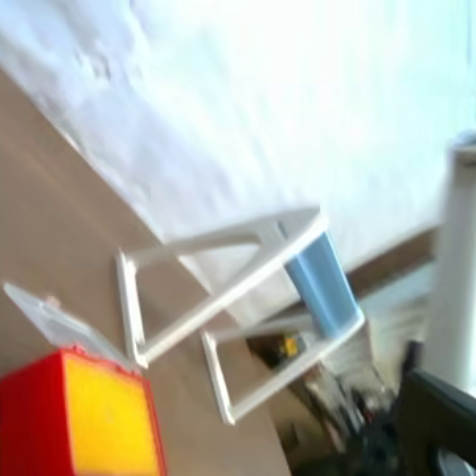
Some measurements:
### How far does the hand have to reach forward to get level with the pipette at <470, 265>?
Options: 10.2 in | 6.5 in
6.5 in

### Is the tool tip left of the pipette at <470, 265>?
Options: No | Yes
Yes

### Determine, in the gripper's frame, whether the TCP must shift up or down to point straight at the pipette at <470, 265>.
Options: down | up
down

